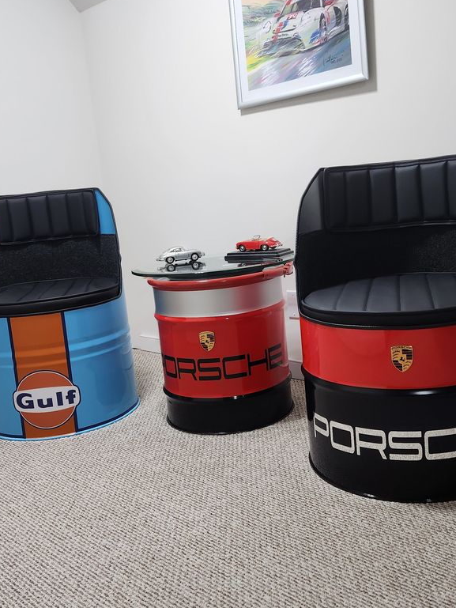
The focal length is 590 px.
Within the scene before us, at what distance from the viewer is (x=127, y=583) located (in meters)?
1.35

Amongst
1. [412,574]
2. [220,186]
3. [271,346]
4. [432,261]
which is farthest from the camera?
[220,186]

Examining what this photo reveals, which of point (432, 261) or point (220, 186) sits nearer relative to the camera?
point (432, 261)

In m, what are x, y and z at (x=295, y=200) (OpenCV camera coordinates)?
(0.29, -0.45, 2.52)

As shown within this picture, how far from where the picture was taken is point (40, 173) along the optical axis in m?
3.19

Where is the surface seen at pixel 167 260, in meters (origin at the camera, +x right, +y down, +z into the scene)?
(-0.23, -0.17, 2.24)

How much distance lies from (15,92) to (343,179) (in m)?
2.04

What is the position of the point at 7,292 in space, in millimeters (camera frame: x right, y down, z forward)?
(-879, -48, 2359)

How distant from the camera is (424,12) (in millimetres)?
1964

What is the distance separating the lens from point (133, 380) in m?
2.51

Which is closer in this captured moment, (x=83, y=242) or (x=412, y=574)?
(x=412, y=574)

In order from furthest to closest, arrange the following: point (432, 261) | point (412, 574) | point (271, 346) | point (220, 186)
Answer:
point (220, 186), point (271, 346), point (432, 261), point (412, 574)

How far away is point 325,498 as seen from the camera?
5.29ft

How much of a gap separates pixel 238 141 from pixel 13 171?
48.6 inches

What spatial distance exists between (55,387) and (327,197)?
4.03 ft

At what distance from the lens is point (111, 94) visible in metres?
3.23

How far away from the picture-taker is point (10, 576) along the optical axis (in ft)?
4.67

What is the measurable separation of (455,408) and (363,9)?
1466 mm

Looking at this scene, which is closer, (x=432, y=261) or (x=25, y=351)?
(x=432, y=261)

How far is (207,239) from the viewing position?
9.52 feet

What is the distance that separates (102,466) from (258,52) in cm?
175

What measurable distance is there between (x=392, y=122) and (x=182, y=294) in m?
0.99

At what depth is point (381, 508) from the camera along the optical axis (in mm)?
1530
